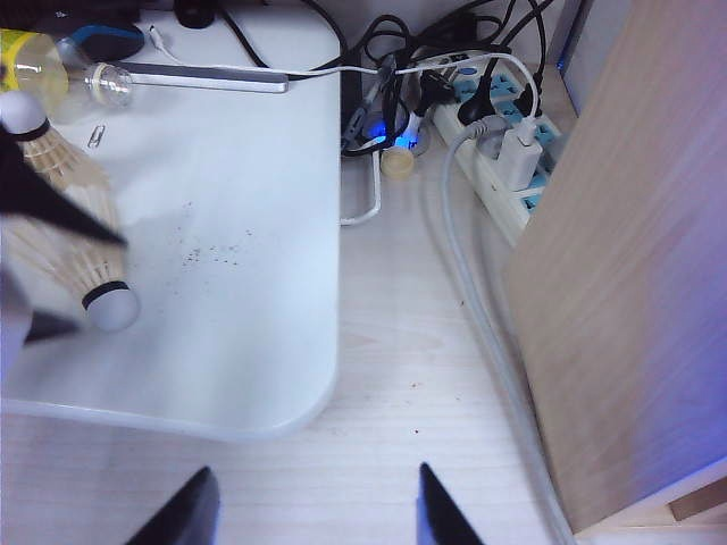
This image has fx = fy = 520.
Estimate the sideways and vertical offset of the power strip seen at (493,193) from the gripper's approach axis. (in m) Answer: To center the power strip seen at (493,193) on the tool axis, the gripper moves 0.110 m right and 0.099 m down.
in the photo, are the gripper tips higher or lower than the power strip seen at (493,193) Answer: The gripper tips are lower in the photo.
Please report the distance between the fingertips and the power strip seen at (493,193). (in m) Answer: The distance from the fingertips to the power strip seen at (493,193) is 0.395 m.
